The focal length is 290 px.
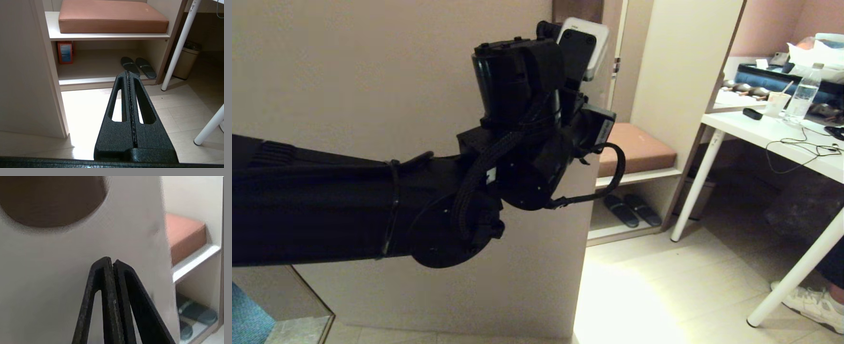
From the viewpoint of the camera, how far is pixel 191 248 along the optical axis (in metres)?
1.087

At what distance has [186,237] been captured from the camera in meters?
1.048

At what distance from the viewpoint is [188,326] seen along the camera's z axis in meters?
1.249

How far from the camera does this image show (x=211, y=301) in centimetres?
128.7

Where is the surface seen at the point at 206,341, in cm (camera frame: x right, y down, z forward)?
(41.2, 35.9, 127.5)

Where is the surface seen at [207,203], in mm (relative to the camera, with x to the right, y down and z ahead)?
(336, -197, 1067)

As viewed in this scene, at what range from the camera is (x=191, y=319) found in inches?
50.26

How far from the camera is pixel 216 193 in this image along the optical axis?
1.023 metres

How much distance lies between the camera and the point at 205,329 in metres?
1.258

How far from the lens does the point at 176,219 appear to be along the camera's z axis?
1.156m

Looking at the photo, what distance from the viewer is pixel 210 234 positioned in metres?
1.123
